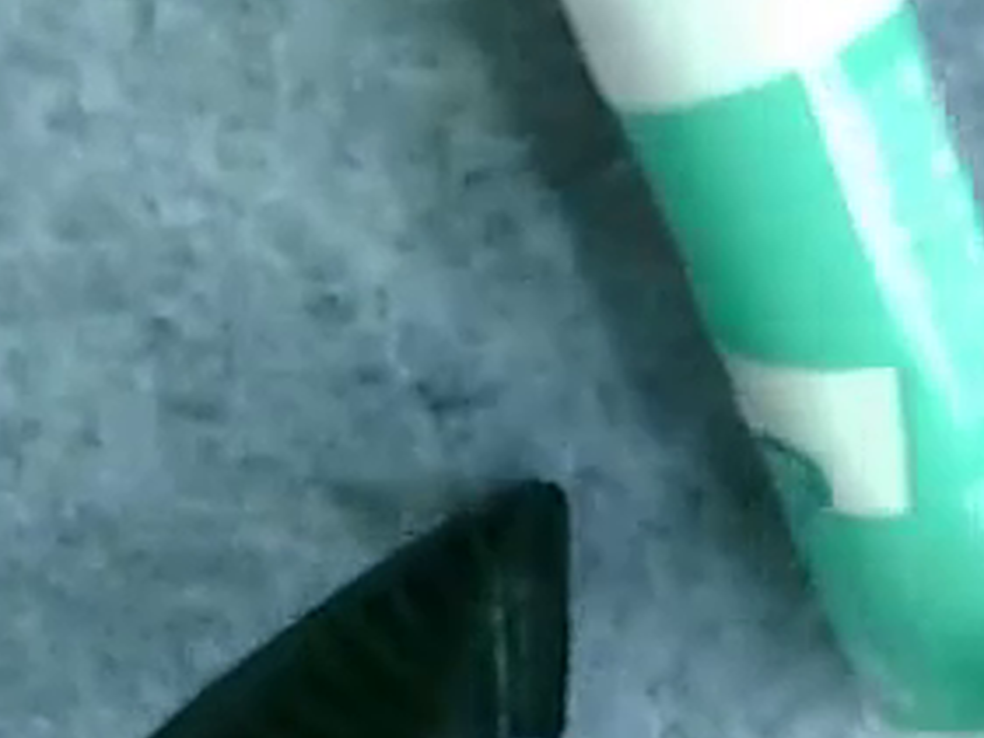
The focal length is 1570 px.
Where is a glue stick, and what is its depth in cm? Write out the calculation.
Pixel: (821, 264)
Opposite edges: (710, 333), (982, 222)
Span in the image = √((982 − 710)² + (333 − 222)²) = 294 px
True span ≈ 1.9 cm
Distance from the camera = focal length × true span / span in the image = 1570 × 1.9 / 294 = 10.1 cm
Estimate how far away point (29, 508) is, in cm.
12.0
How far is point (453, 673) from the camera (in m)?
0.100
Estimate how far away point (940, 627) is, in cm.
10.6
